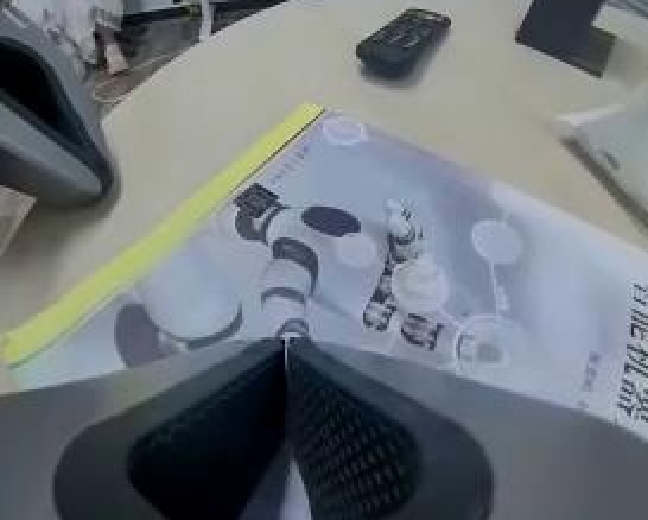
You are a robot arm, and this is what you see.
Which has the larger distance to the camera, the point at (423, 340) or the point at (383, 46)?
point at (383, 46)
Which has the larger distance to the camera, the point at (573, 390) or the point at (592, 241)?
point at (592, 241)
Which has the larger distance to the camera, the point at (217, 1) or the point at (357, 231)?
point at (217, 1)
